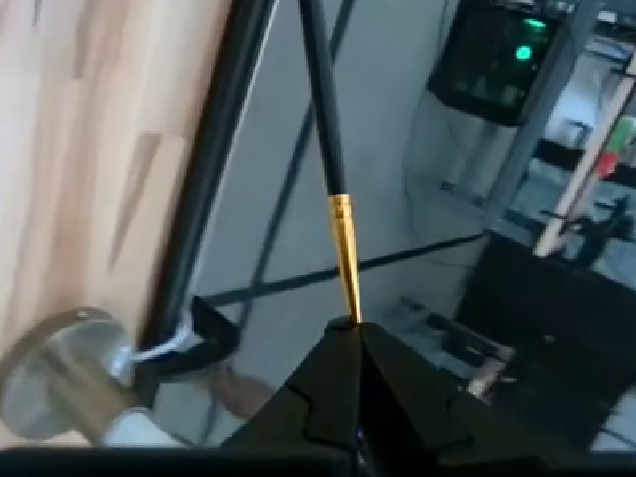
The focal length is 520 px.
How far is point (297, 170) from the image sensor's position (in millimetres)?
2131

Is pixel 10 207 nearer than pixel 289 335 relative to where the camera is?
Yes

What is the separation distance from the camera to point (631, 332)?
317.6 cm

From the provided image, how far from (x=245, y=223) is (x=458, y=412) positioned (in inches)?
77.56

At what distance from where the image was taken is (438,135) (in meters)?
3.15

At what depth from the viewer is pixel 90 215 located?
33.4cm

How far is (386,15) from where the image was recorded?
2.19 m

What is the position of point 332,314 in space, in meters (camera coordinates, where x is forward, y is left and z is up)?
(3.043, -0.083, -0.447)

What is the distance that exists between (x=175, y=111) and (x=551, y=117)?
2.87 meters

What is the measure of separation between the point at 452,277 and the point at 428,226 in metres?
0.46

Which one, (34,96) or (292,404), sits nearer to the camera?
(292,404)

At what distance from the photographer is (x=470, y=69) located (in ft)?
8.87

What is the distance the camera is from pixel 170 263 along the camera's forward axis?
0.41 meters

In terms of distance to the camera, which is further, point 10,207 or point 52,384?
point 52,384

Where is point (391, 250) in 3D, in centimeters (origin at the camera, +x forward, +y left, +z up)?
(333.5, -46.9, -7.9)

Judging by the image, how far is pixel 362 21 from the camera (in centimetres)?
207.5

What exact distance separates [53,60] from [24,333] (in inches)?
6.86

